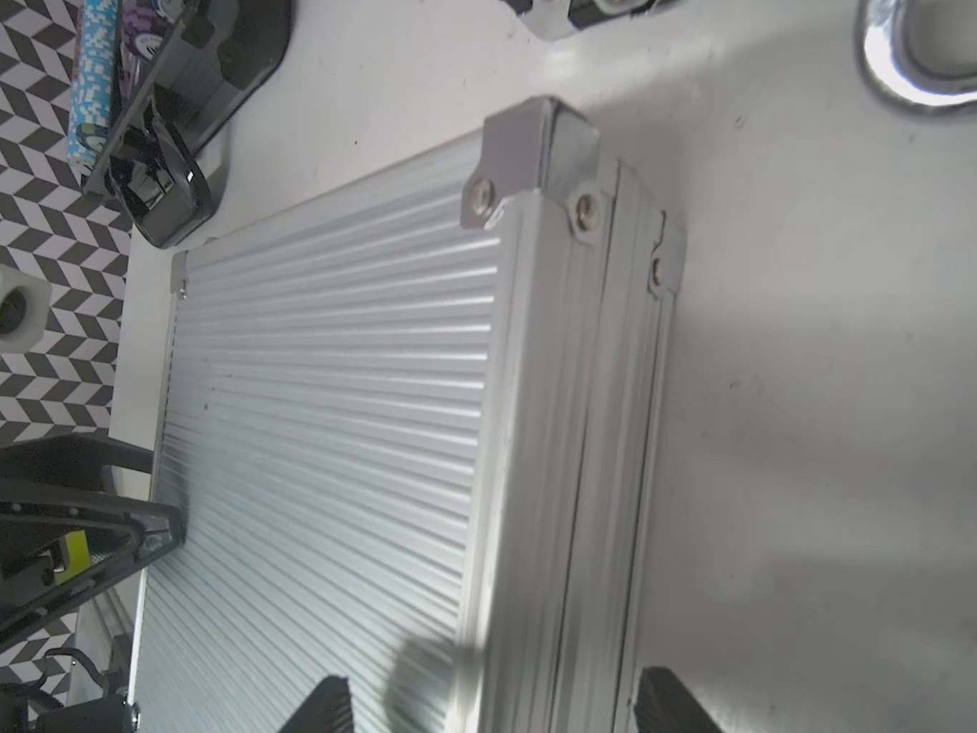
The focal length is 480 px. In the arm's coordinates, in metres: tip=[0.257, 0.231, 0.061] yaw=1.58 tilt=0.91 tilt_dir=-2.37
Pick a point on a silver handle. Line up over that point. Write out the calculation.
Silver handle: pixel (970, 82)
Spot straight below the gripper: (467, 692)
Gap right in the image ≈ 0.083 m
Gap up in the image ≈ 0.108 m
Image right, in the arm's axes = (cos(yaw), sin(yaw)) = (cos(1.58), sin(1.58)) = (-0.009, 1.000)
Image up, in the arm's axes = (-sin(yaw), cos(yaw)) = (-1.000, -0.009)
Move = gap right * image right + gap up * image up = 0.083 * (-0.009, 1.000) + 0.108 * (-1.000, -0.009) = (-0.109, 0.082) m
Target = tip + move = (0.257, 0.231) + (-0.109, 0.082) = (0.148, 0.313) m
Distance to move = sqrt((-0.109)^2 + 0.082^2) = 0.136 m
Already lined up (within 0.02 m)? 0.136 >= 0.02, so no
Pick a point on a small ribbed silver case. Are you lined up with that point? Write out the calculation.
Small ribbed silver case: pixel (336, 431)
Spot straight below the gripper: (467, 692)
Gap right in the image ≈ -0.042 m
Gap up in the image ≈ 0.050 m
Image right, in the arm's axes = (cos(yaw), sin(yaw)) = (cos(1.58), sin(1.58)) = (-0.009, 1.000)
Image up, in the arm's axes = (-sin(yaw), cos(yaw)) = (-1.000, -0.009)
Move = gap right * image right + gap up * image up = -0.042 * (-0.009, 1.000) + 0.050 * (-1.000, -0.009) = (-0.050, -0.042) m
Target = tip + move = (0.257, 0.231) + (-0.050, -0.042) = (0.207, 0.189) m
Distance to move = sqrt((-0.050)^2 + (-0.042)^2) = 0.065 m
Lined up (within 0.02 m)? 0.065 >= 0.02, so no
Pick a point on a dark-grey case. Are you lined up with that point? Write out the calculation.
Dark-grey case: pixel (217, 60)
Spot straight below the gripper: (467, 692)
Gap right in the image ≈ -0.226 m
Gap up in the image ≈ 0.287 m
Image right, in the arm's axes = (cos(yaw), sin(yaw)) = (cos(1.58), sin(1.58)) = (-0.009, 1.000)
Image up, in the arm's axes = (-sin(yaw), cos(yaw)) = (-1.000, -0.009)
Move = gap right * image right + gap up * image up = -0.226 * (-0.009, 1.000) + 0.287 * (-1.000, -0.009) = (-0.285, -0.229) m
Target = tip + move = (0.257, 0.231) + (-0.285, -0.229) = (-0.028, 0.002) m
Distance to move = sqrt((-0.285)^2 + (-0.229)^2) = 0.366 m
Lined up (within 0.02 m)? 0.366 >= 0.02, so no
